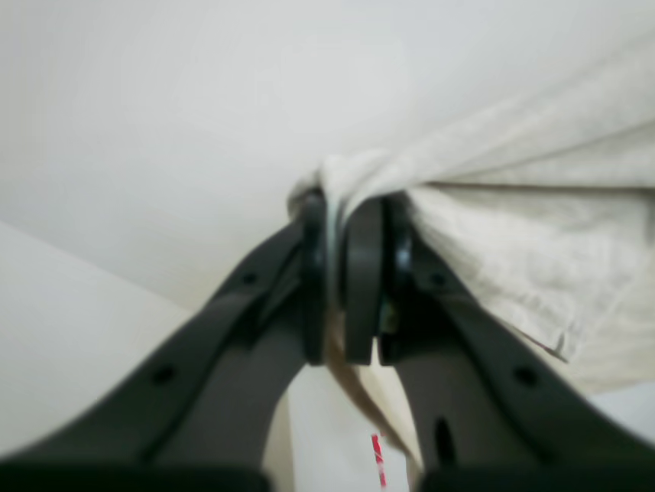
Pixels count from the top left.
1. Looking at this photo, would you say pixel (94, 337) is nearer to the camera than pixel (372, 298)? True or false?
False.
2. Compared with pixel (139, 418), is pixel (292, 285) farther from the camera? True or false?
True.
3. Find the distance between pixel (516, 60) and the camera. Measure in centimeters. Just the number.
50.4
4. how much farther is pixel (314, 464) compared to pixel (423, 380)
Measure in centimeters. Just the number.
51.9
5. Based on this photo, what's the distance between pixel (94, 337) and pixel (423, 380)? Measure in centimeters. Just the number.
68.7
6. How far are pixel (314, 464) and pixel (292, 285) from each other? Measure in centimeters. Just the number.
60.0
